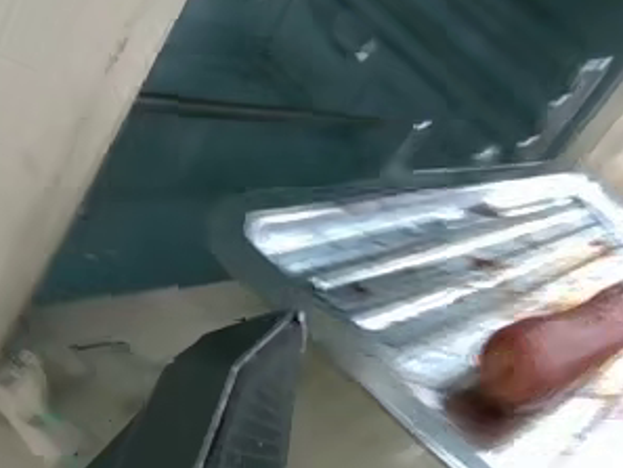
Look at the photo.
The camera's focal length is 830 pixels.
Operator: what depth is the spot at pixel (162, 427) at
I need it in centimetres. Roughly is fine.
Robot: 7 centimetres
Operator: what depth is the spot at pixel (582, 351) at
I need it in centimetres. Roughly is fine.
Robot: 19 centimetres
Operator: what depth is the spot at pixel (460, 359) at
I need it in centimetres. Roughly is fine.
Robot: 18 centimetres
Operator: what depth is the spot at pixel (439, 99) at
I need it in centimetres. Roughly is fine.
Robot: 41 centimetres
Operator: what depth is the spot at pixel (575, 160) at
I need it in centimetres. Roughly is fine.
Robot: 41 centimetres
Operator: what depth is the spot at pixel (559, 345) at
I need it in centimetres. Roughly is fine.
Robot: 18 centimetres
